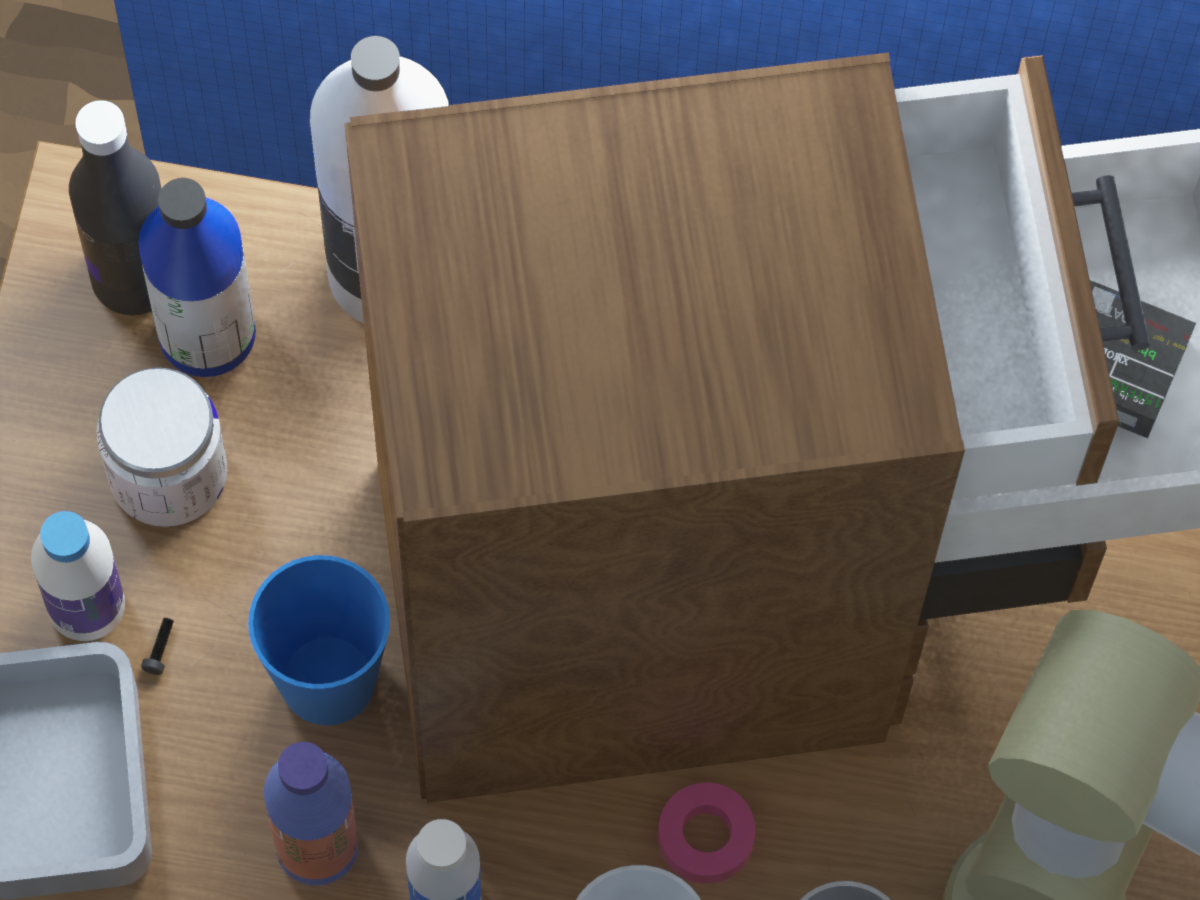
[request] Can you tell how far the cup located at x=321, y=636 is from the camera?
[reply] The estimated depth of the cup located at x=321, y=636 from the camera is 258cm.
[request] What's the range from the camera to the bolt located at x=158, y=649?
[reply] From where the picture was taken, the bolt located at x=158, y=649 is about 257cm away.
[request] Are the camera and the bottle located at x=77, y=577 separated by more than 600cm? True or false?
[reply] false
[request] I want to know how far the jar located at x=161, y=447 is from the camera.
[reply] The jar located at x=161, y=447 is at a depth of 253cm.
